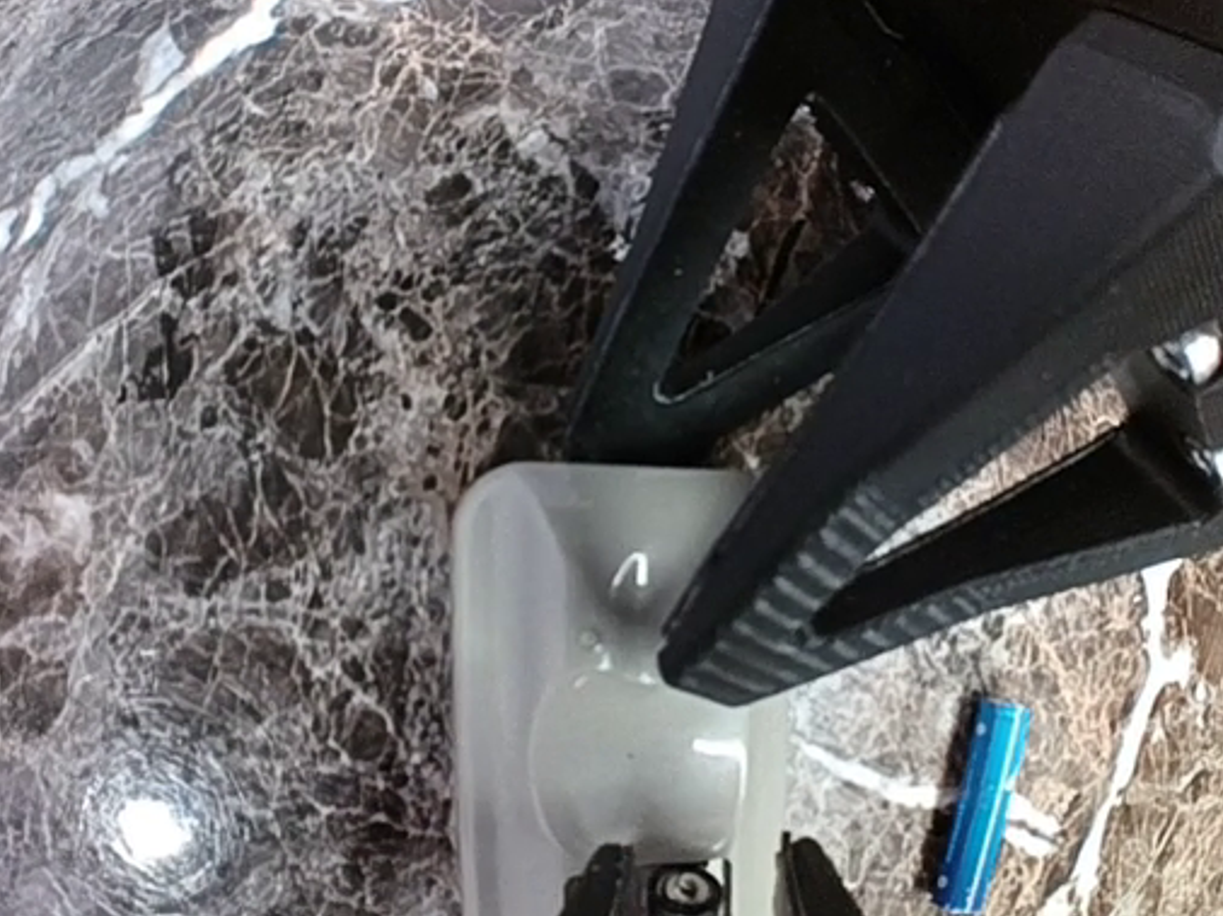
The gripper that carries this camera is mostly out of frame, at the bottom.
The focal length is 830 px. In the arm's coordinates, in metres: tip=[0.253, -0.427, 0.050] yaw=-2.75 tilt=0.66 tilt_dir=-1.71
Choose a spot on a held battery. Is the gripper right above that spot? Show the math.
Held battery: at (685, 905)
Where the gripper would land: (694, 862)
Gap right in the picture ≈ -0.001 m
Gap up in the picture ≈ -0.007 m
Picture right, in the arm's axes = (cos(yaw), sin(yaw)) = (cos(-2.75), sin(-2.75)) = (-0.924, -0.382)
Picture up, in the arm's axes = (-sin(yaw), cos(yaw)) = (0.382, -0.924)
Move = gap right × picture right + gap up × picture up = -0.001 × (-0.924, -0.382) + (-0.007) × (0.382, -0.924) = (-0.002, 0.007) m
Goal = tip + move = (0.253, -0.427) + (-0.002, 0.007) = (0.251, -0.420) m
Length of the move = √((-0.002)² + 0.007²) = 0.007 m
Lined up (within 0.02 m)? 0.007 < 0.02, so yes
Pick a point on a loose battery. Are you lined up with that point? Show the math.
Loose battery: at (984, 803)
Where the gripper would land: (694, 862)
Gap right in the picture ≈ 0.066 m
Gap up in the picture ≈ -0.010 m (as if seen from straight overhead; perspective puts the point's pixel above the landing spot)
Picture right, in the arm's axes = (cos(yaw), sin(yaw)) = (cos(-2.75), sin(-2.75)) = (-0.924, -0.382)
Picture up, in the arm's axes = (-sin(yaw), cos(yaw)) = (0.382, -0.924)
Move = gap right × picture right + gap up × picture up = 0.066 × (-0.924, -0.382) + (-0.010) × (0.382, -0.924) = (-0.065, -0.016) m
Goal = tip + move = (0.253, -0.427) + (-0.065, -0.016) = (0.188, -0.443) m
Length of the move = √((-0.065)² + (-0.016)²) = 0.067 m
Lined up (within 0.02 m)? 0.067 ≥ 0.02, so no
